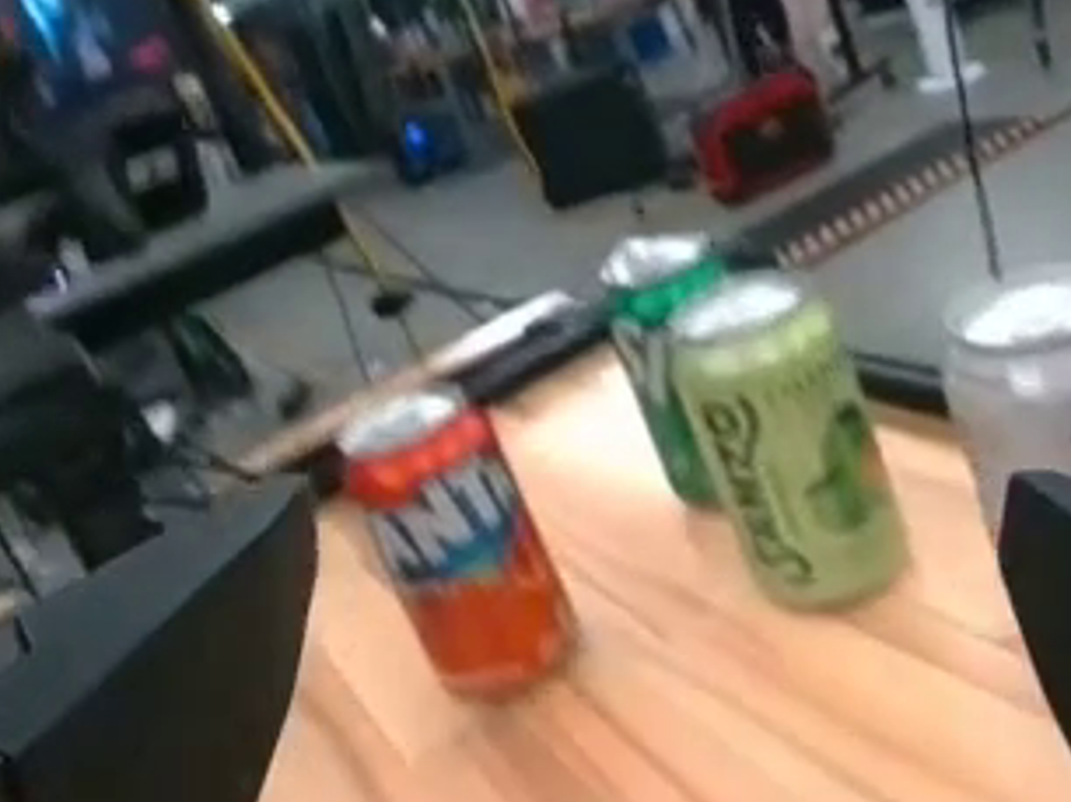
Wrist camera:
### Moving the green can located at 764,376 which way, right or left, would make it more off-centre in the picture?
right

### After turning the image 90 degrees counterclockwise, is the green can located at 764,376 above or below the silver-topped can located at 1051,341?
below

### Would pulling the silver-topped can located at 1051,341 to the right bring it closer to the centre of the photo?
no

